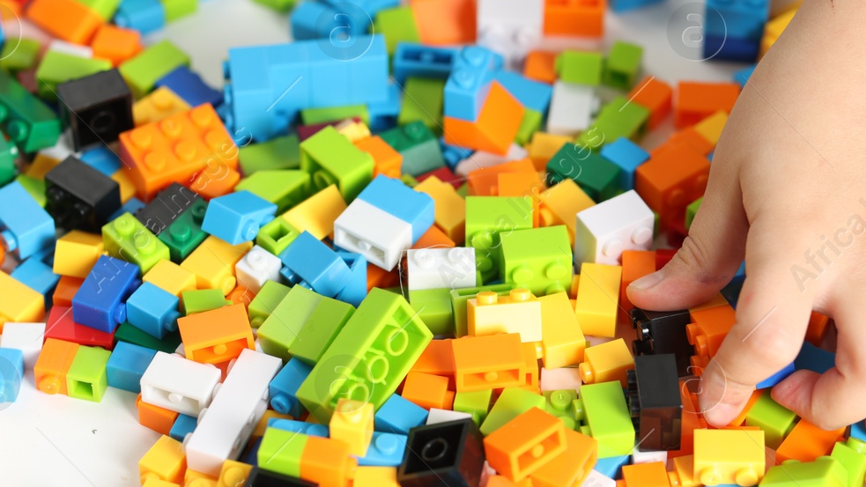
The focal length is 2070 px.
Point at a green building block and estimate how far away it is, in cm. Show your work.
Pixel: (367, 356)
Edges: (311, 412), (412, 309)
Size in pixels = √((412 − 311)² + (412 − 309)²) = 144 px
Actual size ≈ 3.1 cm
Depth = focal length × actual size ÷ size in pixels = 2070 × 3.1 ÷ 144 = 44.6 cm
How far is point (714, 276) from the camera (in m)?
0.452
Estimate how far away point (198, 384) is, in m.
0.439
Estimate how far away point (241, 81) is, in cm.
49.2
